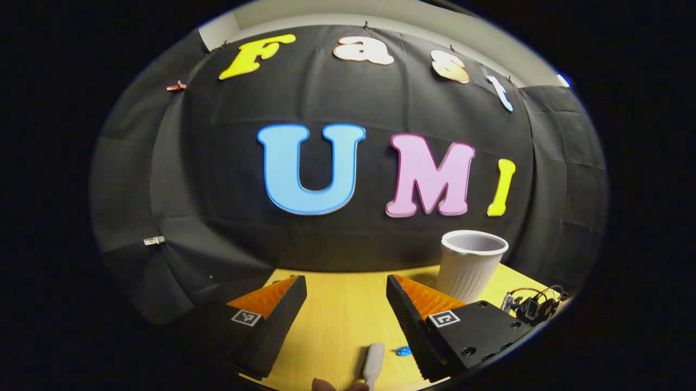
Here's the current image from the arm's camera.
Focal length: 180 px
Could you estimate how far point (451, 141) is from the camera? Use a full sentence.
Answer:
Point (451, 141) is at a depth of 0.505 m.
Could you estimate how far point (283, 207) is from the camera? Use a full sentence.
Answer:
Point (283, 207) is at a depth of 0.512 m.
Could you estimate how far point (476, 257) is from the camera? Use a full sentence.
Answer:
Point (476, 257) is at a depth of 0.330 m.
